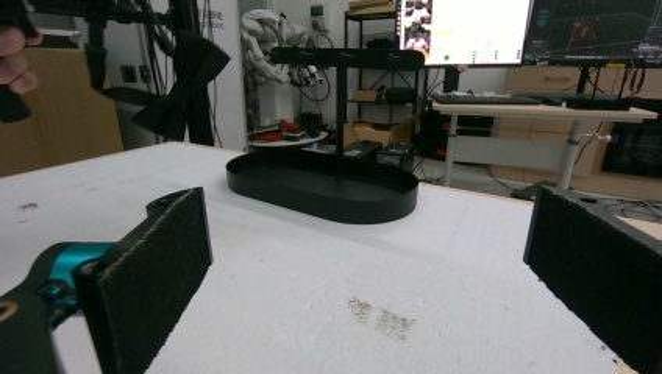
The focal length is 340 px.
**Estimate how far from the lens pixel (253, 119) is.
A: 136.1 centimeters B: 212.6 centimeters C: 332.0 centimeters D: 87.2 centimeters**
C: 332.0 centimeters

**Along the viewing direction, how far away is pixel (336, 321)?
A: 12.2 centimeters B: 24.6 centimeters**
B: 24.6 centimeters

**Okay, pixel (138, 176) versus pixel (377, 239): which one's closer to the camera?
A: pixel (377, 239) B: pixel (138, 176)**
A: pixel (377, 239)

**What's the z-distance of pixel (319, 332) from the camera?
A: 23.6 centimeters B: 15.1 centimeters**
A: 23.6 centimeters

**what depth is pixel (512, 217) at
A: 40.7 centimeters B: 68.0 centimeters**
A: 40.7 centimeters

